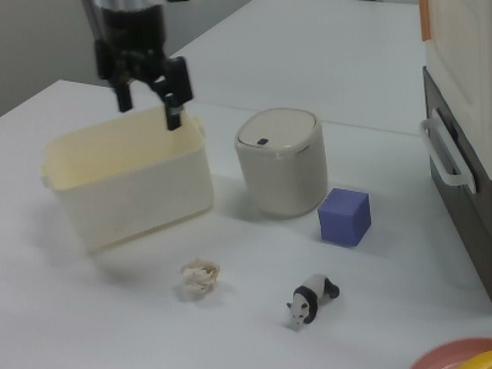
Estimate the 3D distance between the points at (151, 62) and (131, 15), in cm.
6.6
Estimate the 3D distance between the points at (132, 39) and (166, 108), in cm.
10.0
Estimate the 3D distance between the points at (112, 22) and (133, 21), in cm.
2.7
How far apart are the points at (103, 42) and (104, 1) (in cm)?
10.6
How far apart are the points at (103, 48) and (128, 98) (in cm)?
8.1
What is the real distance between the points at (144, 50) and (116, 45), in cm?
3.5
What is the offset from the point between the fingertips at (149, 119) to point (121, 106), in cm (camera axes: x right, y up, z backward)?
-4.1, 1.8, -0.9
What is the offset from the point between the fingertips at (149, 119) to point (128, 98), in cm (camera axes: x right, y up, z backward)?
-3.3, 3.0, -1.6
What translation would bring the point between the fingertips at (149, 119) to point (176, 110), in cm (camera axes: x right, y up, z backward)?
4.6, 0.9, 3.9
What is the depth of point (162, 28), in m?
0.950
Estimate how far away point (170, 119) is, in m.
0.985
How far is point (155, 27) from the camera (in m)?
0.933
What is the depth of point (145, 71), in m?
0.957
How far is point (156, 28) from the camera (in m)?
0.936
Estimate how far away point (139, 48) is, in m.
0.930
